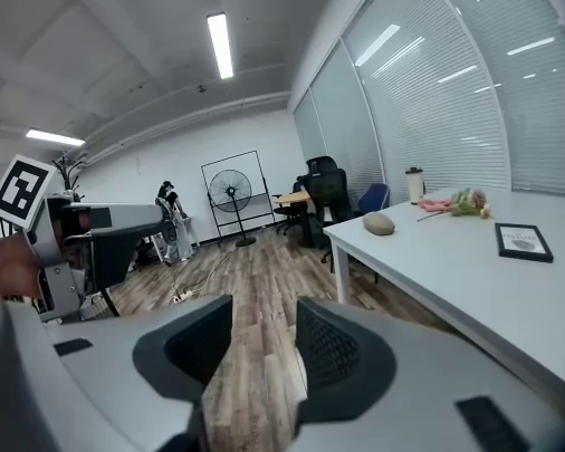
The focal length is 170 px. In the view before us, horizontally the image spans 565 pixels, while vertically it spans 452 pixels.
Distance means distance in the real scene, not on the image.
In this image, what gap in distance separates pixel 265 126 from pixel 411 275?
3.729 m

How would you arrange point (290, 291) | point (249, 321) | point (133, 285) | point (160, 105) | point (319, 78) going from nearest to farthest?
1. point (249, 321)
2. point (290, 291)
3. point (319, 78)
4. point (133, 285)
5. point (160, 105)

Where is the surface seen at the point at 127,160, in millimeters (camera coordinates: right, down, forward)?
(-3535, -1500, 2787)

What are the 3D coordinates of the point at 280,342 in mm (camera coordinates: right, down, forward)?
(3, 786, 1029)

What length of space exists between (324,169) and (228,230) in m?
2.558

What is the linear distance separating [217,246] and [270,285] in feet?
6.519

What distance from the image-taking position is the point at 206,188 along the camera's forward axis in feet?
10.664

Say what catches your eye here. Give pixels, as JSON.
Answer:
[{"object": "glasses case", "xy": [380, 223]}]

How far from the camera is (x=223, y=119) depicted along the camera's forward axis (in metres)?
3.058

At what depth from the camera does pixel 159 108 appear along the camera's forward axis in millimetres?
2574

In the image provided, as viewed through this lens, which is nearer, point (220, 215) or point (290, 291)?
point (290, 291)

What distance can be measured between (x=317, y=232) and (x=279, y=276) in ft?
3.607

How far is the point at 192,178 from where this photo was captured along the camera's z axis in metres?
3.162

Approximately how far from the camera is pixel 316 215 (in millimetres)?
1948

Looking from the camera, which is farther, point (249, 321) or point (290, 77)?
point (290, 77)

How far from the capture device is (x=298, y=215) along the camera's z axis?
3.284 meters

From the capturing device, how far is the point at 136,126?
2.580 meters

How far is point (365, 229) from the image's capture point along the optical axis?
0.651m
